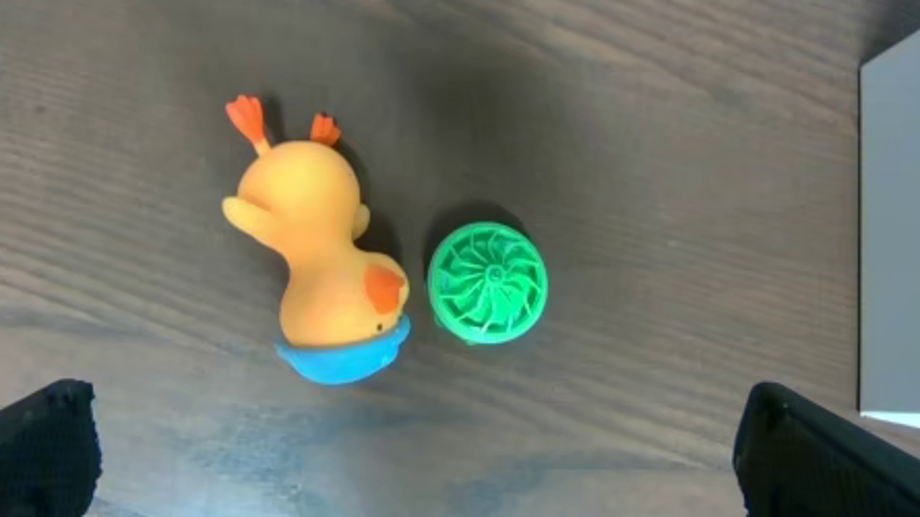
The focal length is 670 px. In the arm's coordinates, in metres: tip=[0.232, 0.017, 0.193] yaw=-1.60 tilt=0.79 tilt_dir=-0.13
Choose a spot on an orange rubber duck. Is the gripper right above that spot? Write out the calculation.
Orange rubber duck: pixel (294, 207)
Going straight down, the gripper lands at: (354, 412)
Gap right in the picture ≈ -0.028 m
Gap up in the picture ≈ 0.077 m
Picture right, in the arm's axes = (cos(yaw), sin(yaw)) = (cos(-1.60), sin(-1.60)) = (-0.029, -1.000)
Picture up, in the arm's axes = (-sin(yaw), cos(yaw)) = (1.000, -0.029)
Move = gap right × picture right + gap up × picture up = -0.028 × (-0.029, -1.000) + 0.077 × (1.000, -0.029) = (0.078, 0.026) m
Target = tip + move = (0.232, 0.017) + (0.078, 0.026) = (0.310, 0.043) m
Distance to move = √(0.078² + 0.026²) = 0.082 m
Lined up (within 0.02 m)? 0.082 ≥ 0.02, so no
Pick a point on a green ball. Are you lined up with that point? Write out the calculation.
Green ball: pixel (488, 280)
Going straight down, the gripper lands at: (354, 412)
Gap right in the picture ≈ 0.053 m
Gap up in the picture ≈ 0.054 m
Picture right, in the arm's axes = (cos(yaw), sin(yaw)) = (cos(-1.60), sin(-1.60)) = (-0.029, -1.000)
Picture up, in the arm's axes = (-sin(yaw), cos(yaw)) = (1.000, -0.029)
Move = gap right × picture right + gap up × picture up = 0.053 × (-0.029, -1.000) + 0.054 × (1.000, -0.029) = (0.052, -0.055) m
Target = tip + move = (0.232, 0.017) + (0.052, -0.055) = (0.284, -0.038) m
Distance to move = √(0.052² + (-0.055)²) = 0.076 m
Lined up (within 0.02 m)? 0.076 ≥ 0.02, so no
